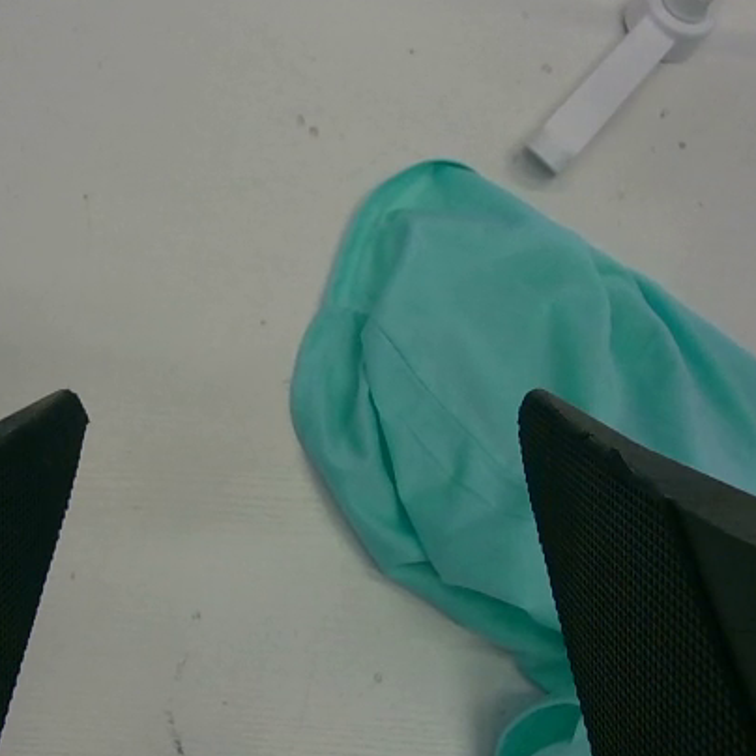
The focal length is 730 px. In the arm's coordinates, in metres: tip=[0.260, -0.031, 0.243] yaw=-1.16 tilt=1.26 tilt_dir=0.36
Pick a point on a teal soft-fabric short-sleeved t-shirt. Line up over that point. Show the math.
Teal soft-fabric short-sleeved t-shirt: at (463, 302)
Where the gripper would land: (231, 559)
Gap right in the image ~ 0.120 m
Gap up in the image ~ 0.135 m
Image right, in the arm's axes = (cos(yaw), sin(yaw)) = (cos(-1.16), sin(-1.16)) = (0.399, -0.917)
Image up, in the arm's axes = (-sin(yaw), cos(yaw)) = (0.917, 0.399)
Move = gap right * image right + gap up * image up = 0.120 * (0.399, -0.917) + 0.135 * (0.917, 0.399) = (0.172, -0.056) m
New position = tip + move = (0.260, -0.031) + (0.172, -0.056) = (0.432, -0.087) m
Length of the move = sqrt(0.172**2 + (-0.056)**2) = 0.181 m
Lined up before the move (within 0.02 m)? 0.181 >= 0.02, so no
